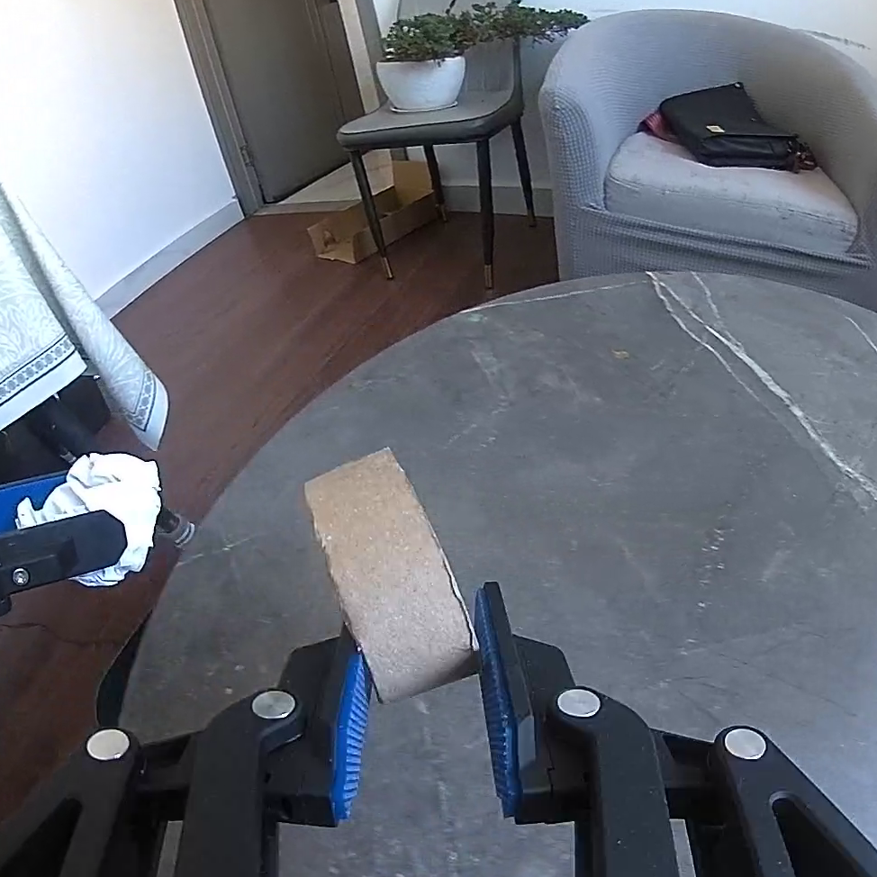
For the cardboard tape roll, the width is 2.0 cm.
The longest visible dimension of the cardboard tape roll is 4.8 cm.
